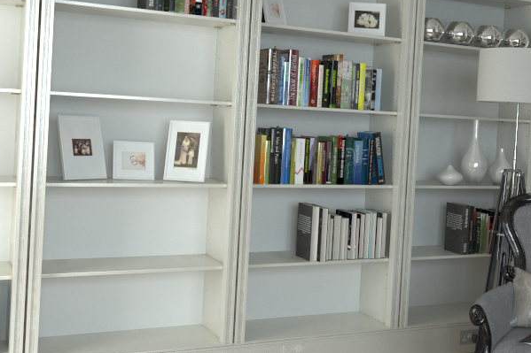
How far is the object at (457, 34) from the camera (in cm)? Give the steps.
Edge pixels: (444, 34), (474, 34)
True size ≈ 17.7 cm
Size in the image = 474 - 444 = 30 px
Focal length ≈ 790 px
Depth = focal length · true size / size in the image = 790 · 17.7 / 30 = 466.1 cm
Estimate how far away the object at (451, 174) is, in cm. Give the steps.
Edge pixels: (442, 184), (457, 171)
True size ≈ 11.7 cm
Size in the image = √((457 - 442)² + (184 - 171)²) = 20 px
Depth = focal length · true size / size in the image = 790 · 11.7 / 20 = 462.1 cm
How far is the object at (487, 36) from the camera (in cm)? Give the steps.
Edge pixels: (475, 36), (502, 36)
True size ≈ 16.8 cm
Size in the image = 502 - 475 = 27 px
Depth = focal length · true size / size in the image = 790 · 16.8 / 27 = 491.6 cm
